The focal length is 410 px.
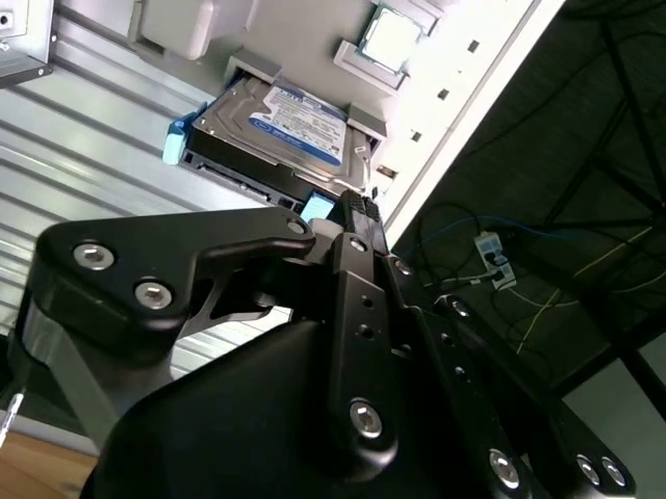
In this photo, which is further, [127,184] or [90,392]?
[127,184]

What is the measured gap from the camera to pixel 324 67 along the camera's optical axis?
1.047ft

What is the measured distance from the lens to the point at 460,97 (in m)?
0.333

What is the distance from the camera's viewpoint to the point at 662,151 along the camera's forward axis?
1.157 m

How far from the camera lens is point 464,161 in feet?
3.975

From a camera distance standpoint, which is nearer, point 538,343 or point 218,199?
point 218,199

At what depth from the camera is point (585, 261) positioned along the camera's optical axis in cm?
136.0

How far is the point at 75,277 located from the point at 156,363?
0.065 feet

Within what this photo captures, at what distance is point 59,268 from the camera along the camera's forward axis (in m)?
0.067

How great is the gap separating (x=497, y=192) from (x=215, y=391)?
131.6 cm

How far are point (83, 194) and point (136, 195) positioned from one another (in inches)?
2.15

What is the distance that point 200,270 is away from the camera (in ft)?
0.288

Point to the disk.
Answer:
[276,129]

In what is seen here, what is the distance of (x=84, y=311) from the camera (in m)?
0.067

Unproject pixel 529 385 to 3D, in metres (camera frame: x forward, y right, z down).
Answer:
(0.099, 0.048, 0.034)

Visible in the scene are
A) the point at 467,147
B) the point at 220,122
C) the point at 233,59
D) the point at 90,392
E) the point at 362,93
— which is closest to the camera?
the point at 90,392

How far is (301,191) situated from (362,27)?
0.164 m

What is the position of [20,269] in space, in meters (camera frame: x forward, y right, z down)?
(0.461, -0.352, 0.025)
